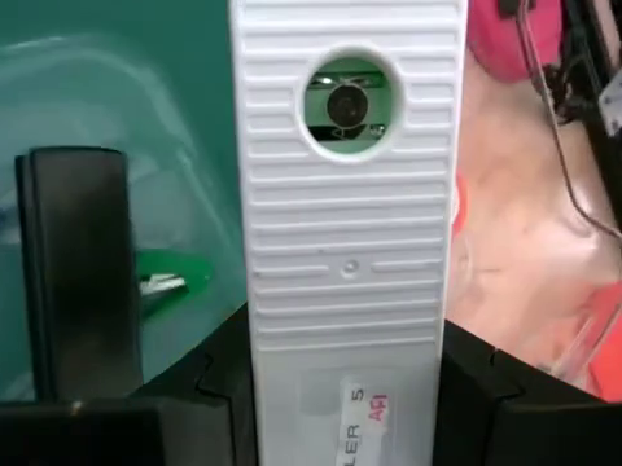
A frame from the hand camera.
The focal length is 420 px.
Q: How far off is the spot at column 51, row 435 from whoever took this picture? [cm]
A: about 3.5 cm
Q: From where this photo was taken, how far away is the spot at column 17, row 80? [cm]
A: about 17.0 cm
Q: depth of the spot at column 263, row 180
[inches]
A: about 2.5 in
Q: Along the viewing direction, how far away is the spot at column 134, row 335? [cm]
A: about 14.7 cm
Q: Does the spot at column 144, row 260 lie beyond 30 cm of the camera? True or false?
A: false
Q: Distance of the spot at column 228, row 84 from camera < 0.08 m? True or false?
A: false
